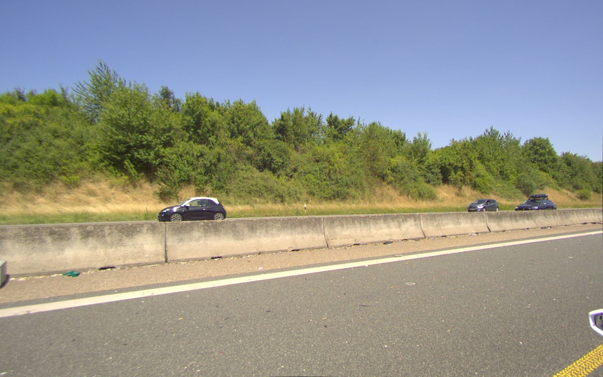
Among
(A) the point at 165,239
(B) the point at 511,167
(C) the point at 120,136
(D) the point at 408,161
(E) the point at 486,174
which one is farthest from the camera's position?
(B) the point at 511,167

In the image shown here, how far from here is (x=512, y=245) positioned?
28.3 ft

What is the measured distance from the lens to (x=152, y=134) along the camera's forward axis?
27.6 m

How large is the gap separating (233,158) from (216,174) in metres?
3.17

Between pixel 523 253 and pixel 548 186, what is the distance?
283 ft

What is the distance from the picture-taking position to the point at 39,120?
24.7 metres

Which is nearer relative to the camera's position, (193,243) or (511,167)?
(193,243)

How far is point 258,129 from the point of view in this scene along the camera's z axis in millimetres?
38592

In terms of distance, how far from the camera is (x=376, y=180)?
41.5 m

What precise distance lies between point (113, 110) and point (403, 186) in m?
34.0

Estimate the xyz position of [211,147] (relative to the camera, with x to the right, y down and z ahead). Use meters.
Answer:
(-9.39, -4.25, 31.37)

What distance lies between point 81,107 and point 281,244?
3439 cm

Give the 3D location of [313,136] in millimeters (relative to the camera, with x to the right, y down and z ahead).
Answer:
(1514, -8414, 49846)

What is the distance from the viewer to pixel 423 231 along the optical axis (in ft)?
34.4

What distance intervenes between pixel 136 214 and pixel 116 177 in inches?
244

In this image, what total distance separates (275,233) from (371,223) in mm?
3262

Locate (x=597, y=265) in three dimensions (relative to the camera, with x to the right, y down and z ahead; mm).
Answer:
(6229, 1517, 6553)

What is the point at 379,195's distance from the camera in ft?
129

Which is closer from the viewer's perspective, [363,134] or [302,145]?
[302,145]

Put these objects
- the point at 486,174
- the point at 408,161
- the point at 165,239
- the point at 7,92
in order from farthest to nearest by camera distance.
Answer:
the point at 486,174
the point at 408,161
the point at 7,92
the point at 165,239

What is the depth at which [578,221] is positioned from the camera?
55.0ft

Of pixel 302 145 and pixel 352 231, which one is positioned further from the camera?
pixel 302 145

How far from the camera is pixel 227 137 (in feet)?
107
